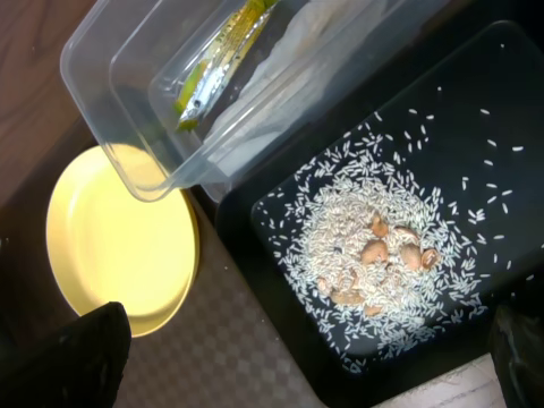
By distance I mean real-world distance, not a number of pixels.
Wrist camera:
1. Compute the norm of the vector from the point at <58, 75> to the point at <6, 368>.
Approximately 42.7 centimeters.
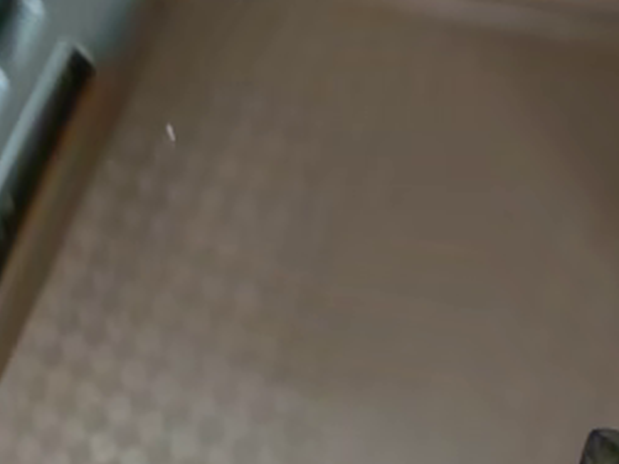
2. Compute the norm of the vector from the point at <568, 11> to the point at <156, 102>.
Approximately 19.1 centimeters.
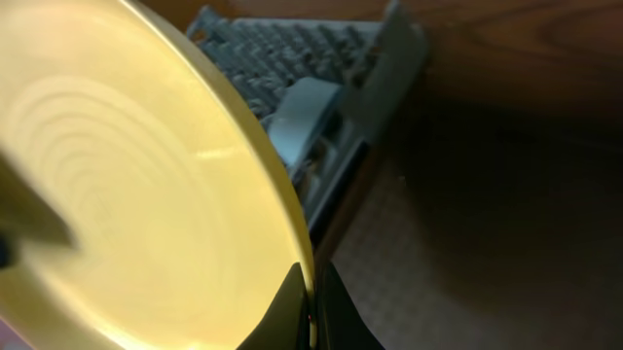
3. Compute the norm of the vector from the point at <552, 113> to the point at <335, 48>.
Approximately 27.4 centimeters.
